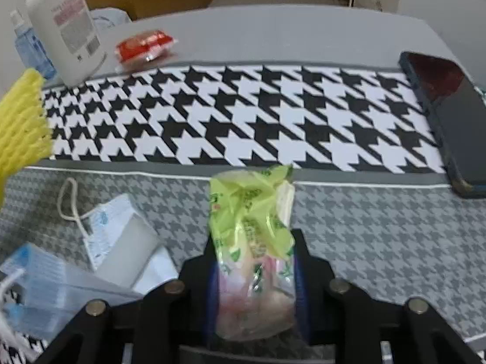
[request] What gripper opening do I need for the green printed plastic bag at (251, 204) in mm? A rough figure will do. Spell it out.
[reply] Thirty-one millimetres.
[request] Depth reading at the green printed plastic bag at (251, 204) in mm? A rough figure will do. Spell it out.
[reply] One hundred twelve millimetres.
